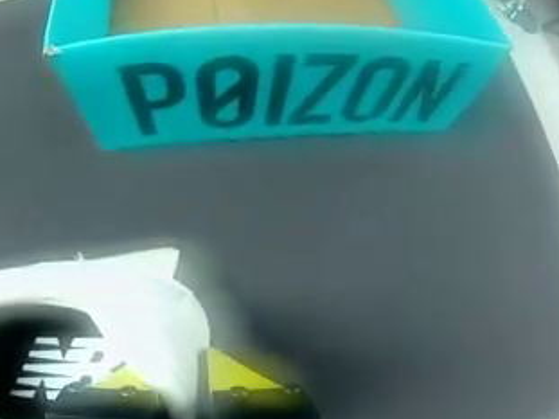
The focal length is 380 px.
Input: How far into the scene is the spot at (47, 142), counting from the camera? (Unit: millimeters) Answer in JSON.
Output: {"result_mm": 354}
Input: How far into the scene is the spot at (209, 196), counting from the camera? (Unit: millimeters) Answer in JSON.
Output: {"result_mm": 362}
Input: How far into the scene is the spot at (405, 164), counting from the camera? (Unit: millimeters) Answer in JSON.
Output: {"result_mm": 409}
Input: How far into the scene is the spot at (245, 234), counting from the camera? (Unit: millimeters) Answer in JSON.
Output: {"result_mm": 356}
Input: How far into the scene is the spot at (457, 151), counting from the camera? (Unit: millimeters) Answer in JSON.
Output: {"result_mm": 428}
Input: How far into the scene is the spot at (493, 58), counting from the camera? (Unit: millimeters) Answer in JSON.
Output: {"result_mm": 298}
